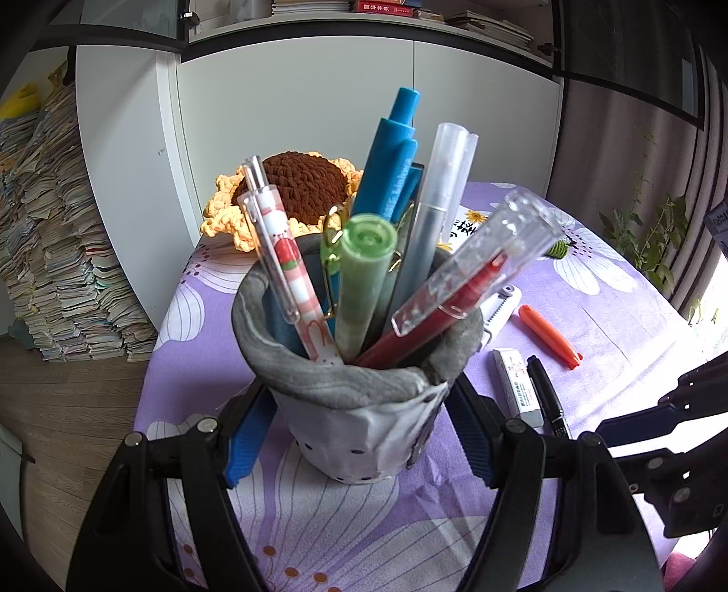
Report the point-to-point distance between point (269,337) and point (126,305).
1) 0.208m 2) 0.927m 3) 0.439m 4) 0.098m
2

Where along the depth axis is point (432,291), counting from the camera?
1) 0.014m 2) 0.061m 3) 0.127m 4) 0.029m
2

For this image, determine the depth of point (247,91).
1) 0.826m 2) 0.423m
2

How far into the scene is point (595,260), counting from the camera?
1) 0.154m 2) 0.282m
2

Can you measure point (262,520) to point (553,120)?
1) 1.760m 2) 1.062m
2

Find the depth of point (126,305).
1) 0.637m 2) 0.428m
1

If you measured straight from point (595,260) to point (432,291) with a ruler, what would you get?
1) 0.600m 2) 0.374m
2

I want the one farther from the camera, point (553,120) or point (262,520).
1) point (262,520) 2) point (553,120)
2

